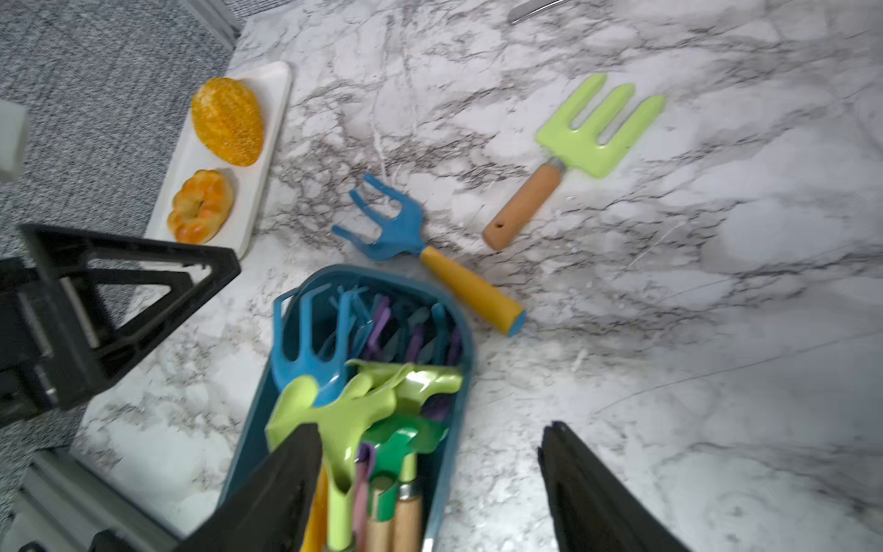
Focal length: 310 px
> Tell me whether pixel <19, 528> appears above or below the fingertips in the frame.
below
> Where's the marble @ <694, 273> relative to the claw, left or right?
right
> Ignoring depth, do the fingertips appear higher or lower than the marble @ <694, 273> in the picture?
lower
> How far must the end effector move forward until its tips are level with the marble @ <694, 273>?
13.8 cm
